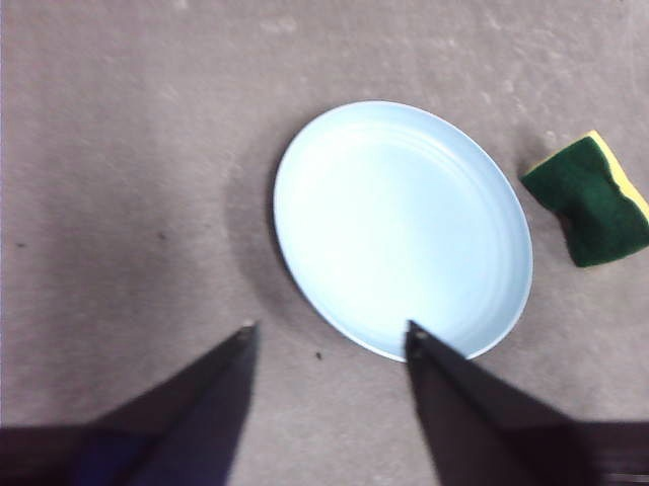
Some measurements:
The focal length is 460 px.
**If the camera panned left, would the sponge's distance from the centre of the view grow?**
Yes.

**Would the horizontal pixel coordinate of the centre be smaller than that of the sponge?**
Yes.

